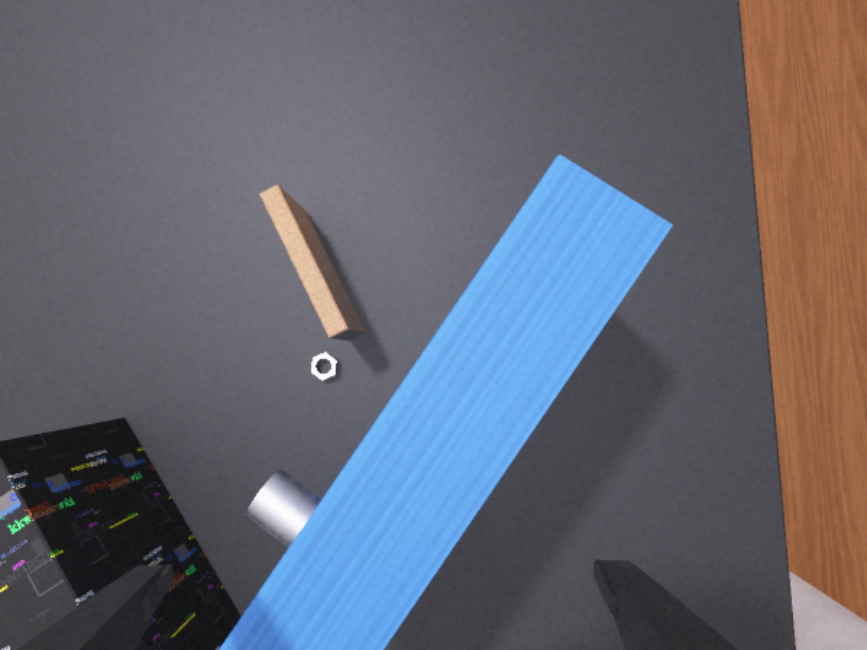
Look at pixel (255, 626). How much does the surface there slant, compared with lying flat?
0°
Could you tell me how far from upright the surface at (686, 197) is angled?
90°
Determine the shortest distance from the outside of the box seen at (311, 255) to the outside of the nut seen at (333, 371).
12 mm
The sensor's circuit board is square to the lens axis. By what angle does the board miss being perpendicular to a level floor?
86°
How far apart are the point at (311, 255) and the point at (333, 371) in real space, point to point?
70 mm
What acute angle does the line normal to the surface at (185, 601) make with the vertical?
90°
